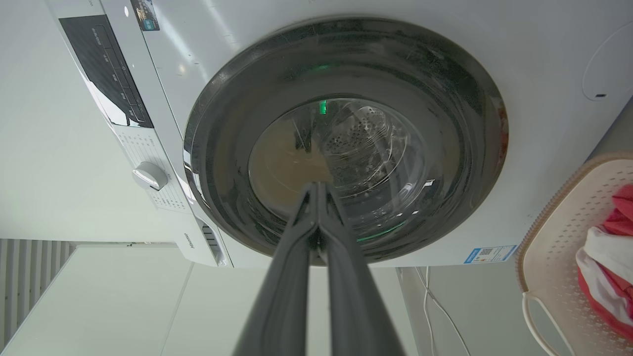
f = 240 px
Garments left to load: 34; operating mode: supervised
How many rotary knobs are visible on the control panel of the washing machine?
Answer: One knob
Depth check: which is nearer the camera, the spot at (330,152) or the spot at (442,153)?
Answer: the spot at (442,153)
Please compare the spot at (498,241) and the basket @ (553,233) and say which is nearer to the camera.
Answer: the basket @ (553,233)
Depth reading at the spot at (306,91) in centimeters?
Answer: about 29.6 centimeters
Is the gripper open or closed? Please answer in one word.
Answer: Closed
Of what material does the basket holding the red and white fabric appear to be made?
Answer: The basket appears to be made of plastic.
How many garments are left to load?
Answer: 34 garments
